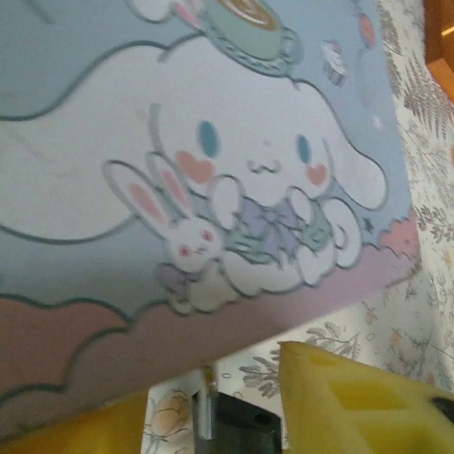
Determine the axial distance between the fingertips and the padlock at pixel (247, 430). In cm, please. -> 0.6 cm
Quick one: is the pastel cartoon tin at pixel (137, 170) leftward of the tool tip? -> yep
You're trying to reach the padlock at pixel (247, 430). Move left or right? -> right
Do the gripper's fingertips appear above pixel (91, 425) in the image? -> yep
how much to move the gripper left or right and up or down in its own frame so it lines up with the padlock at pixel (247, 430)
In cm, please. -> 1.1 cm to the right, 3.5 cm down
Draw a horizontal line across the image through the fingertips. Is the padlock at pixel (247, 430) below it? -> yep
